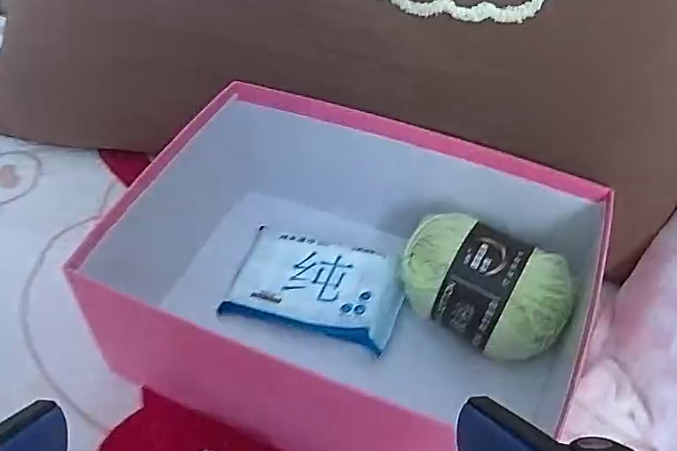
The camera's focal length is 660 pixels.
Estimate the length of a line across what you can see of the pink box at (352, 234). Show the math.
True size ≈ 23.1 cm
Edges: (279, 448), (393, 119)
Size in pixels = √((393 − 279)² + (448 − 119)²) = 348 px
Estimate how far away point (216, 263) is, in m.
0.508
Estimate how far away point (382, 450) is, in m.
0.335
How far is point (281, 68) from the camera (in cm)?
47.5
